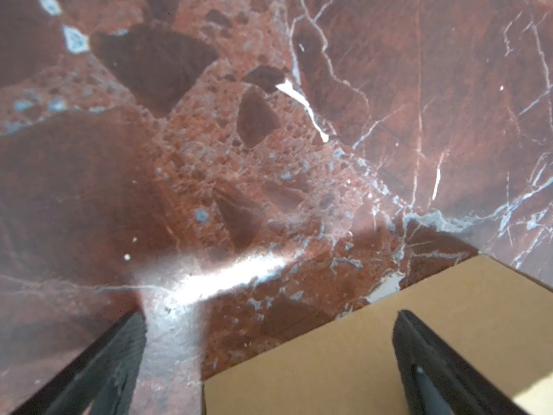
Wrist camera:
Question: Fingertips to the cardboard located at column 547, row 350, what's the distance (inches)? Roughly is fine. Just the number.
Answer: 4

